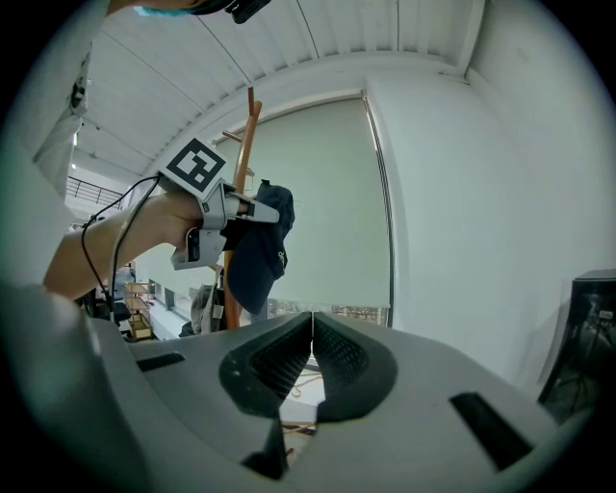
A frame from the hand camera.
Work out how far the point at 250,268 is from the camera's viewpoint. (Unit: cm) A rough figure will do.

approx. 24 cm

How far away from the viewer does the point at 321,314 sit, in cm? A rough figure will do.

approx. 10 cm

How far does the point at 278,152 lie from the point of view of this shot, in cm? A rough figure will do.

approx. 108 cm

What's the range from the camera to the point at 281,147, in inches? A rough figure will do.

approx. 43 in

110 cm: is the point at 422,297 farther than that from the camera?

no

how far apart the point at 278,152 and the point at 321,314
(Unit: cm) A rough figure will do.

approx. 130 cm

